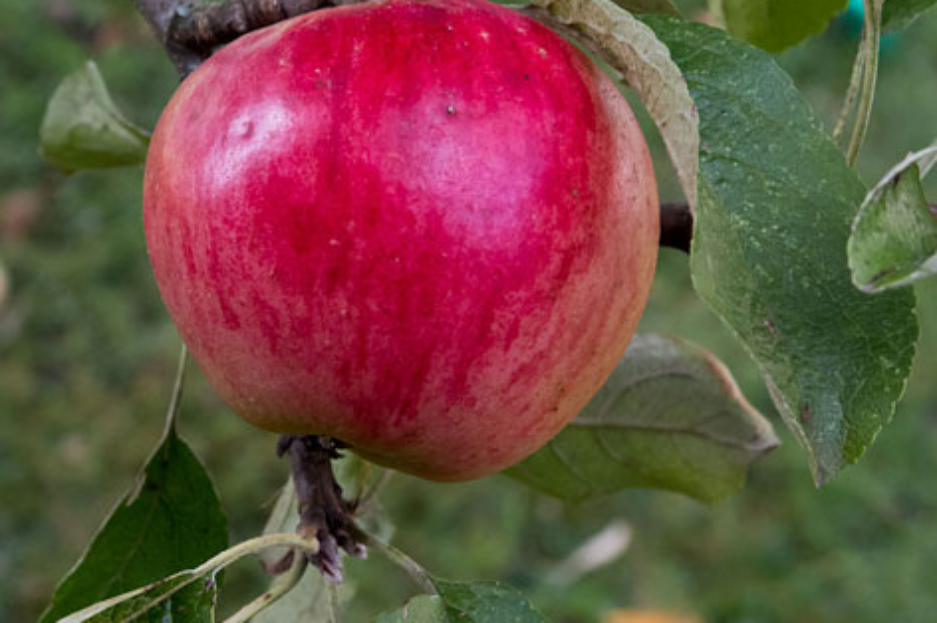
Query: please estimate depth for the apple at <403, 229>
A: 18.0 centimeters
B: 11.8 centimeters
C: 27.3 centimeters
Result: C
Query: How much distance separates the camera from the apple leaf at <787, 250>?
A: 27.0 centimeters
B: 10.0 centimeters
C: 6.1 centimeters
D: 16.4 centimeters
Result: A
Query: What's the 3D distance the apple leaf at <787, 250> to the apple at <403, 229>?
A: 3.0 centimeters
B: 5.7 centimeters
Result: B
